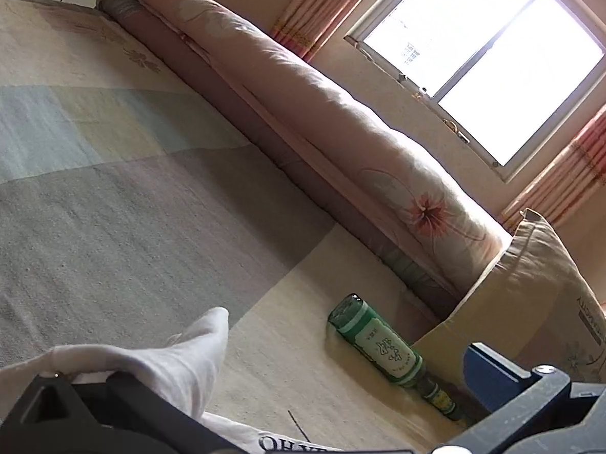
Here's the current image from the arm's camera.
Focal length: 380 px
The real width of the green bottle is roughly 49 millimeters.
For the green bottle versus the white garment at <188, 385>, the deeper object is the green bottle.
